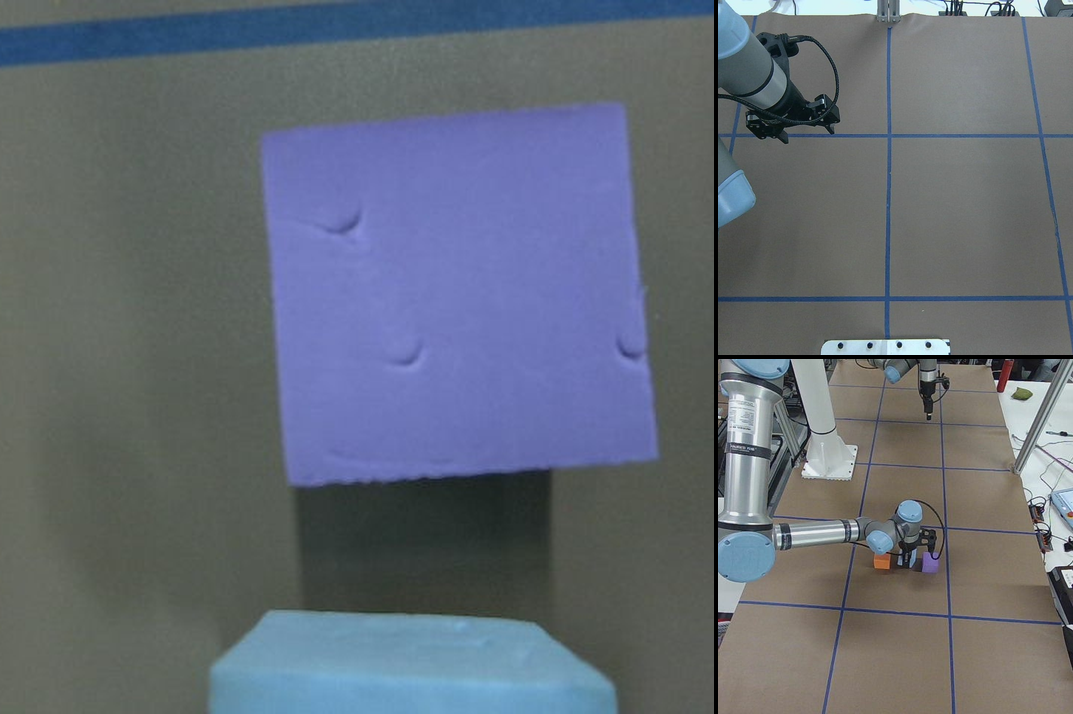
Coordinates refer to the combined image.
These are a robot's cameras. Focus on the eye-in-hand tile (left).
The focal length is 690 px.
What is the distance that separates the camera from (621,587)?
0.17 metres

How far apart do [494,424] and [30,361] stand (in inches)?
4.84

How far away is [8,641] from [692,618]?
0.572ft

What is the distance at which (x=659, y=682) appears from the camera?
0.17m

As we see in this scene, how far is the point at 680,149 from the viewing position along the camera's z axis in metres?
0.17

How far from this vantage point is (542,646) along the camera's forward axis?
13.2 cm

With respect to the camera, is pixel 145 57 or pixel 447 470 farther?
pixel 145 57

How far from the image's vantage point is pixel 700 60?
17.4 cm

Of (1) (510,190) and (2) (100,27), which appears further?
(2) (100,27)

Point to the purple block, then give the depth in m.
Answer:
[454, 298], 0.114 m

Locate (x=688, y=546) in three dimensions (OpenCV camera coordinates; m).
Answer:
(0.083, 0.048, 0.174)

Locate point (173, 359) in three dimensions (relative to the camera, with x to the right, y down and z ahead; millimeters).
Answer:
(-47, 1, 174)

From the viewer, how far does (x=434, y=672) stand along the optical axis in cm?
10.7

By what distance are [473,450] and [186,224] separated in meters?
0.10

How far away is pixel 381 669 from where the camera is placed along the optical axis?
107 millimetres

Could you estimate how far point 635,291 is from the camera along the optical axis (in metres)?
0.11

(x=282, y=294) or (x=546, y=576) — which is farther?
(x=546, y=576)

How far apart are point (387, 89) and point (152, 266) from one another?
0.245 ft
